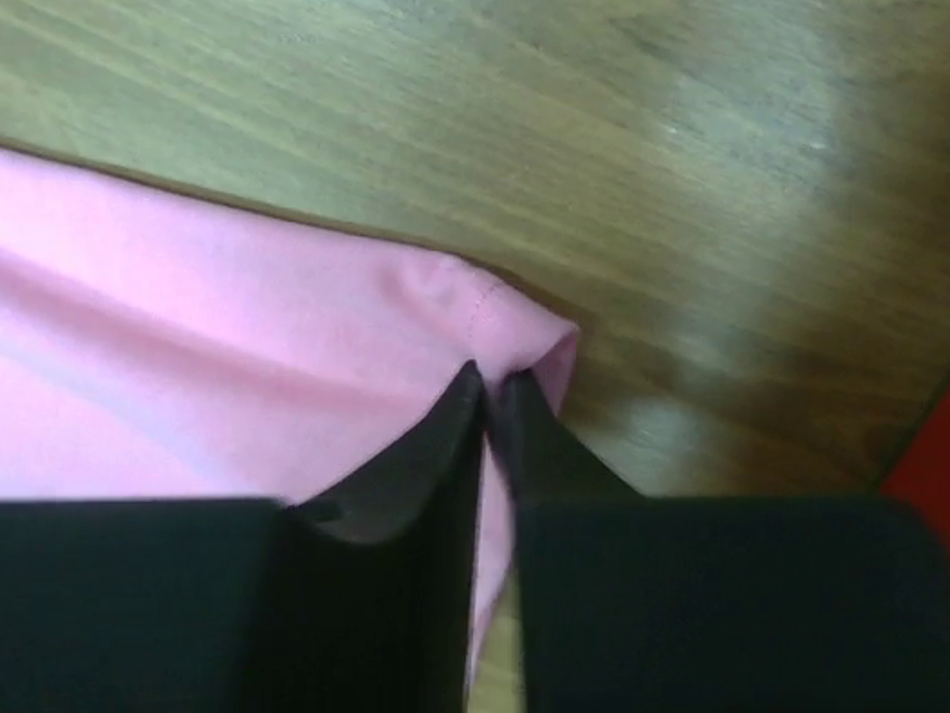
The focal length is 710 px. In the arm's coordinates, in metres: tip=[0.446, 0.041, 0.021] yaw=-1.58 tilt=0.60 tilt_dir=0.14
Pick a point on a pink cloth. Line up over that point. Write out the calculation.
Pink cloth: pixel (147, 342)
Spot straight below the gripper: (497, 367)
Offset right in the image: about -0.080 m
Offset up in the image: about 0.003 m
Image right, in the arm's axes = (cos(yaw), sin(yaw)) = (cos(-1.58), sin(-1.58)) = (-0.009, -1.000)
Image up, in the arm's axes = (-sin(yaw), cos(yaw)) = (1.000, -0.009)
Move = offset right * image right + offset up * image up = -0.080 * (-0.009, -1.000) + 0.003 * (1.000, -0.009) = (0.004, 0.080) m
Goal = tip + move = (0.446, 0.041) + (0.004, 0.080) = (0.450, 0.121) m
Length of the move = sqrt(0.004^2 + 0.080^2) = 0.080 m
Already lined up (within 0.02 m)? 0.080 >= 0.02, so no
